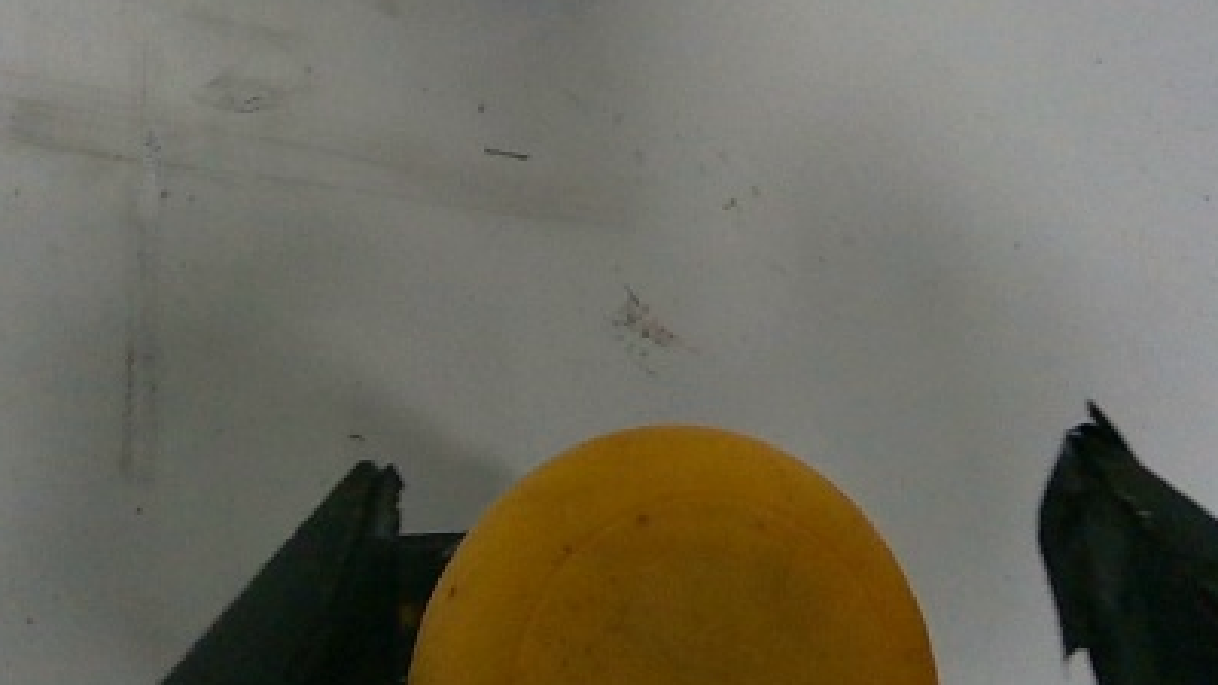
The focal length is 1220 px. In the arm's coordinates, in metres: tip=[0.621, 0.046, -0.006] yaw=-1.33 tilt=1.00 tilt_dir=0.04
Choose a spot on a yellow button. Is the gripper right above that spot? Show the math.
Yellow button: at (674, 674)
Where the gripper would land: (673, 472)
Offset right in the image ≈ -0.007 m
Offset up in the image ≈ -0.017 m
Image right, in the arm's axes = (cos(yaw), sin(yaw)) = (cos(-1.33), sin(-1.33)) = (0.238, -0.971)
Image up, in the arm's axes = (-sin(yaw), cos(yaw)) = (0.971, 0.238)
Move = offset right × image right + offset up × image up = -0.007 × (0.238, -0.971) + (-0.017) × (0.971, 0.238) = (-0.018, 0.003) m
Target = tip + move = (0.621, 0.046) + (-0.018, 0.003) = (0.603, 0.049) m
Distance to move = √((-0.018)² + 0.003²) = 0.018 m
Lined up (within 0.02 m)? 0.018 < 0.02, so yes
